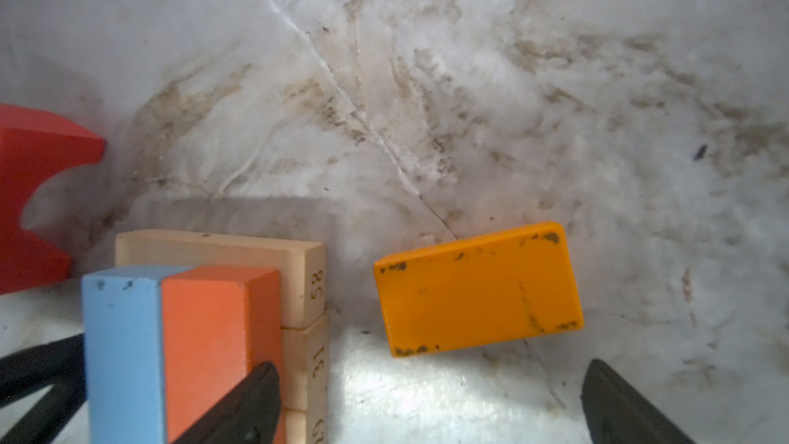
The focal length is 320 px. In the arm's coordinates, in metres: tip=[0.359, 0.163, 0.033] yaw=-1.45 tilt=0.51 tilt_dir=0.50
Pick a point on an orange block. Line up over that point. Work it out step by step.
Orange block: at (476, 288)
Spot straight below the gripper: (439, 350)
Gap right in the image ≈ 0.014 m
Gap up in the image ≈ 0.024 m
Image right, in the arm's axes = (cos(yaw), sin(yaw)) = (cos(-1.45), sin(-1.45)) = (0.121, -0.993)
Image up, in the arm's axes = (-sin(yaw), cos(yaw)) = (0.993, 0.121)
Move = gap right * image right + gap up * image up = 0.014 * (0.121, -0.993) + 0.024 * (0.993, 0.121) = (0.026, -0.011) m
Goal = tip + move = (0.359, 0.163) + (0.026, -0.011) = (0.385, 0.152) m
Distance to move = sqrt(0.026^2 + (-0.011)^2) = 0.028 m
Already lined up (within 0.02 m)? 0.028 >= 0.02, so no
